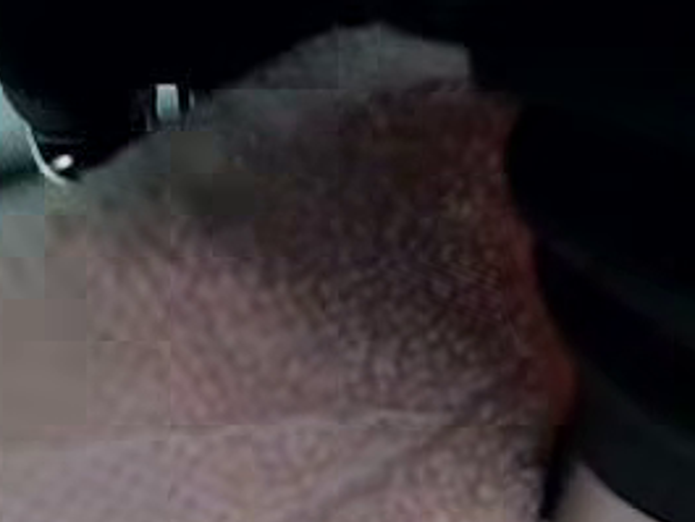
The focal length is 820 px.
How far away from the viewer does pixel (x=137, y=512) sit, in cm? About 12.5 centimetres.
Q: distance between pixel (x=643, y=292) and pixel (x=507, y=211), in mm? Around 45 millimetres, point to point.
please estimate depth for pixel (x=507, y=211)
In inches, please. 4.8 inches or so.
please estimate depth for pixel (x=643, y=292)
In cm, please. Pixel (x=643, y=292) sits about 7.9 centimetres away.
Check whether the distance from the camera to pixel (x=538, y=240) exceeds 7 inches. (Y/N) N
